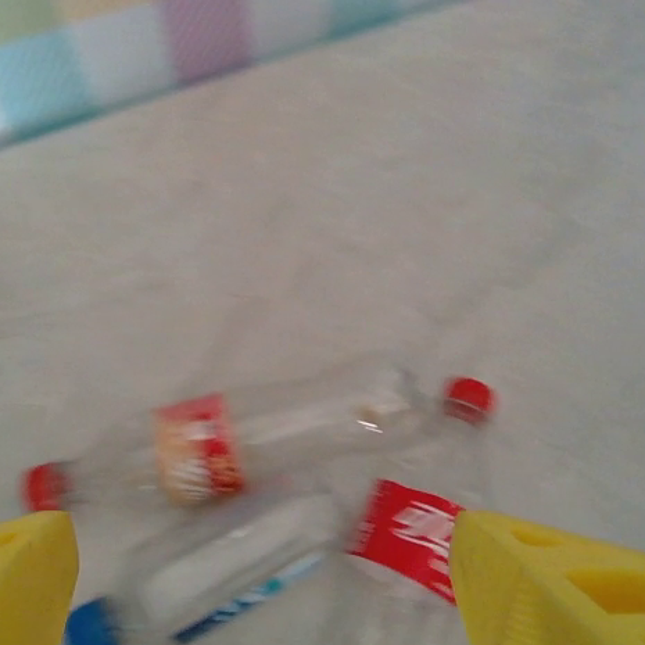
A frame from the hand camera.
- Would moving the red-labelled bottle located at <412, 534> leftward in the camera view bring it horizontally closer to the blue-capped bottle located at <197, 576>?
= yes
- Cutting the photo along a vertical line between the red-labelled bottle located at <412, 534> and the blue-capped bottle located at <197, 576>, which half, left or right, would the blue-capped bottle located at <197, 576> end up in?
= left
